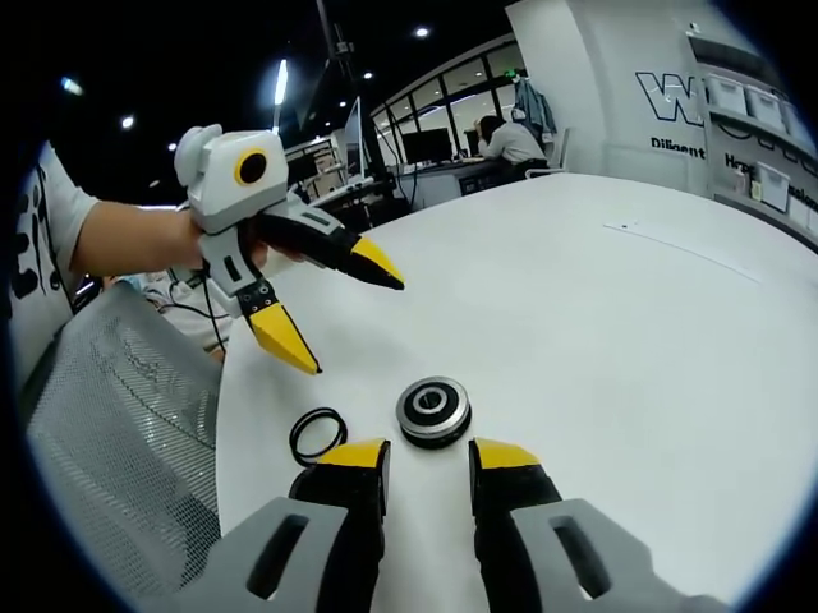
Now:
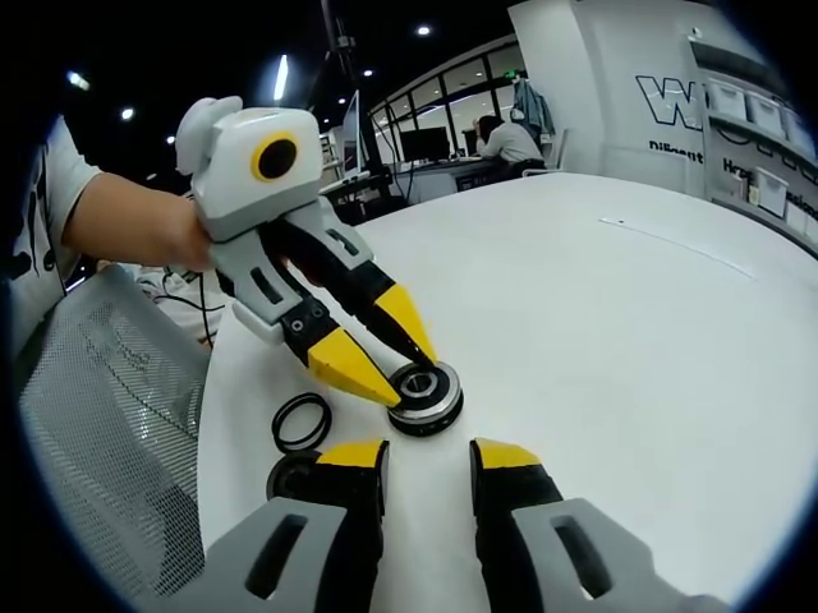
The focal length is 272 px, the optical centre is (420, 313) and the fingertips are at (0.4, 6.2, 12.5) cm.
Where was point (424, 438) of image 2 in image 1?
[435, 450]
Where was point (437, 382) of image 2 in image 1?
[447, 399]
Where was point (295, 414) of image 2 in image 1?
[312, 427]
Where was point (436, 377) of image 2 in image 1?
[445, 394]
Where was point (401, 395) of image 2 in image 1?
[413, 411]
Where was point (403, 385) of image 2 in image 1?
[414, 401]
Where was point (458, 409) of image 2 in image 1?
[466, 423]
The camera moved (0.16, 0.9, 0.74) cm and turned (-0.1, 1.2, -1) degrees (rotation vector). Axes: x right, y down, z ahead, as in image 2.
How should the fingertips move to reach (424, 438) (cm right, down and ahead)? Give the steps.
Match in image 1: (435, 450)
Lens distortion: small
Without the rotation = (435, 450) rotated by (0.1, -1.2, 1) degrees = (427, 449)
Parallax in y = 449 − 438 = 11 px
Pixels from centre = 449 − 313 = 136 px
Depth = (focal length × move down − pixels from centre × move ahead) / parallax = (272 × 0.9 − 136 × 0.74) / 11 = (244.8 − 100.64) / 11 = 144.16 / 11 = 13.1 cm
Right of the camera ≈ 0.2 cm
Down from the camera ≈ 6.5 cm
From the fingertips = (right, down, depth) − fingertips = (0.2, 6.5, 13.1) − (0.4, 6.2, 12.5) = (-0.2, 0.3, 0.6) cm
Between the fingers? maybe
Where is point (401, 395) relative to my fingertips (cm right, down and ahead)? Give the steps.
Match in image 1: (413, 411)
Lens distortion: too large to triangulate
Estimated depth ≈ 13.4 cm
Right of the camera ≈ -1.0 cm
Down from the camera ≈ 4.2 cm
From the fingertips = (right, down, depth) − fingertips = (-1.0, 4.2, 13.4) − (0.4, 6.2, 12.5) = (-1.4, -2.0, 0.9) cm
Between the fingers? no
